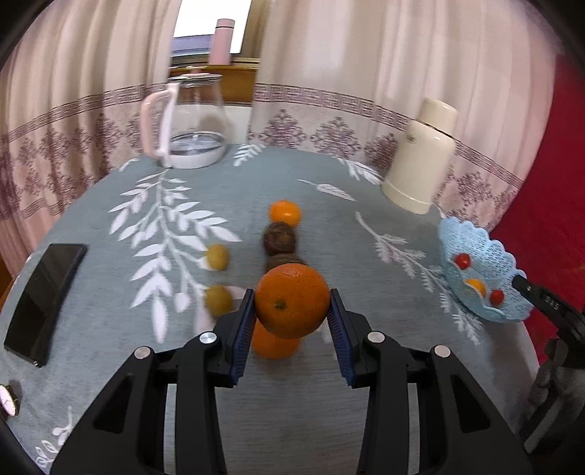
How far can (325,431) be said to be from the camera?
0.116m

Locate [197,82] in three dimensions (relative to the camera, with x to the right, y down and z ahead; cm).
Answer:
(-16.9, -28.8, 31.1)

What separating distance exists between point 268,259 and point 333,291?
14.3cm

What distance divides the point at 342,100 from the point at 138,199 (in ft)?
1.766

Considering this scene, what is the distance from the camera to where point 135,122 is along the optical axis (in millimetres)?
458

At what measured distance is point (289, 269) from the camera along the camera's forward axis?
0.110 m

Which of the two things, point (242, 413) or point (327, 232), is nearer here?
point (242, 413)

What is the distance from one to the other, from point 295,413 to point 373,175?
527 millimetres

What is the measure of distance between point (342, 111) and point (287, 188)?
336 millimetres

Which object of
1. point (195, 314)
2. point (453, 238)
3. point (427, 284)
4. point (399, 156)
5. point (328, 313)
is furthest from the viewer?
point (399, 156)

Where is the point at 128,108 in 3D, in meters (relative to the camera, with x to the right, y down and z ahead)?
(-0.455, -0.367, 0.427)

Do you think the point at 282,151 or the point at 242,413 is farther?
the point at 282,151

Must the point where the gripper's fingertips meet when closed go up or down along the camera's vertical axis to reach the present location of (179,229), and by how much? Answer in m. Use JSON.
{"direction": "up", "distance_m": 0.047}

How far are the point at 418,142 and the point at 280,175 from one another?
283mm

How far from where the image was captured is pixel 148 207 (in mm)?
276

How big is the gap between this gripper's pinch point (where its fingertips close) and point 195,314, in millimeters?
101

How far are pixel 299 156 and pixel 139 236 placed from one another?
0.401m

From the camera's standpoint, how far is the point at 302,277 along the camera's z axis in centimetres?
10.7

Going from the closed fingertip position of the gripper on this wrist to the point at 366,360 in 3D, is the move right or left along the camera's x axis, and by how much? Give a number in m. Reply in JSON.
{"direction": "right", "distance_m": 0.027}

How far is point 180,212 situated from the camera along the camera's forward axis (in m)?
0.283

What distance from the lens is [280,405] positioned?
5.14 inches

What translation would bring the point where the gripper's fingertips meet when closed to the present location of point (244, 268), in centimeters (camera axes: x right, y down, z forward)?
(-4.8, -0.5, 10.2)

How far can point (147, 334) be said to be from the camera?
0.491 feet

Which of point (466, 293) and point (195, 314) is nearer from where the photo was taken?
point (195, 314)

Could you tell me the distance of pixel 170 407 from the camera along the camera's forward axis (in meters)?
0.113

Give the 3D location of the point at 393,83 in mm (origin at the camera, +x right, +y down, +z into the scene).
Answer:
(300, -456, 487)

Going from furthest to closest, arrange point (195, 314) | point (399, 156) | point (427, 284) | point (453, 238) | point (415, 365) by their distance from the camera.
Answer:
point (399, 156) → point (453, 238) → point (427, 284) → point (195, 314) → point (415, 365)
